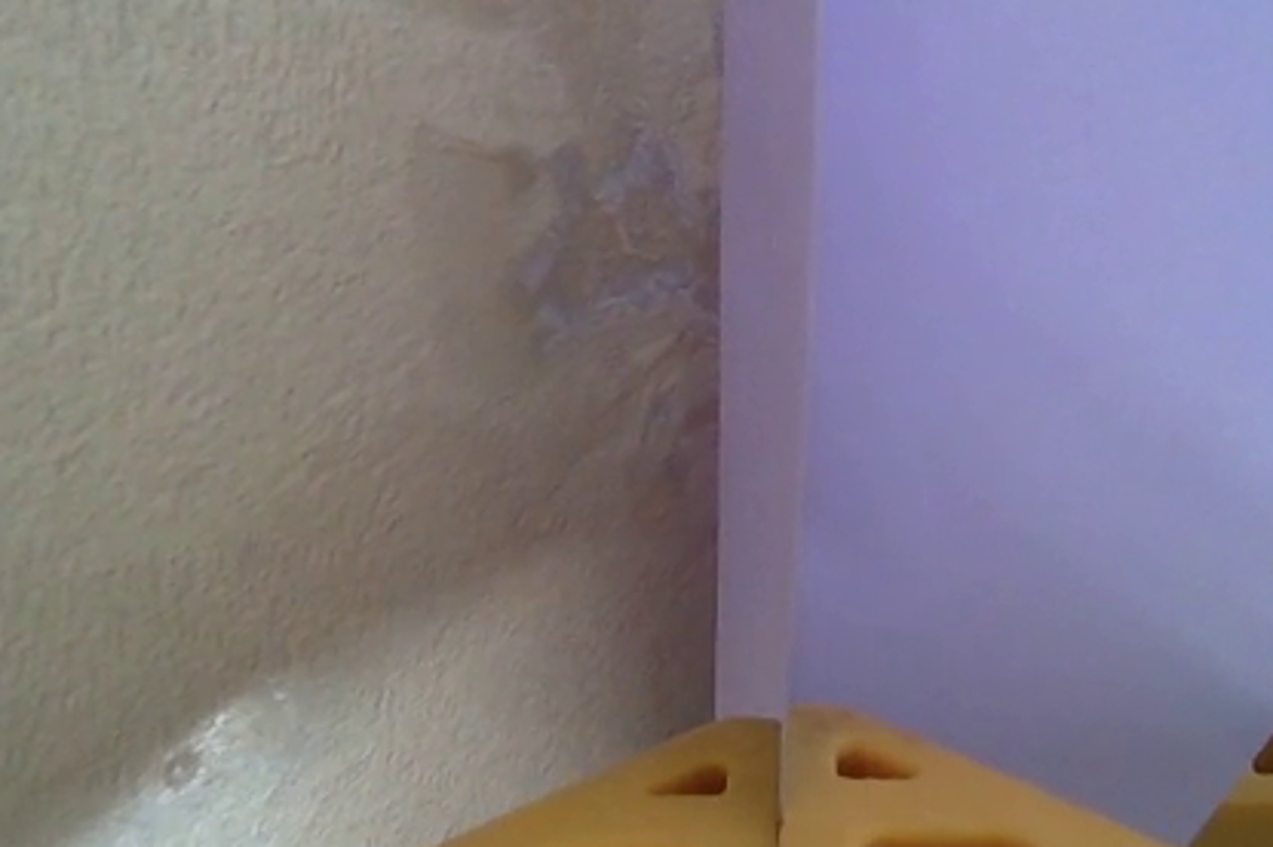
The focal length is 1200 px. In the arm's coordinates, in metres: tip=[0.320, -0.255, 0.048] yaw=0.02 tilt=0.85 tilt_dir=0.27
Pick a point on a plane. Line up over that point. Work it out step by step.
Plane: pixel (1176, 305)
Where the gripper would land: (531, 626)
Gap right in the picture ≈ 0.035 m
Gap up in the picture ≈ 0.032 m
Picture right, in the arm's axes = (cos(yaw), sin(yaw)) = (cos(0.02), sin(0.02)) = (1.000, 0.020)
Picture up, in the arm's axes = (-sin(yaw), cos(yaw)) = (-0.020, 1.000)
Move = gap right × picture right + gap up × picture up = 0.035 × (1.000, 0.020) + 0.032 × (-0.020, 1.000) = (0.034, 0.033) m
Goal = tip + move = (0.320, -0.255) + (0.034, 0.033) = (0.354, -0.222) m
Distance to move = √(0.034² + 0.033²) = 0.047 m
Lined up to begin with (within 0.02 m)? 0.047 ≥ 0.02, so no
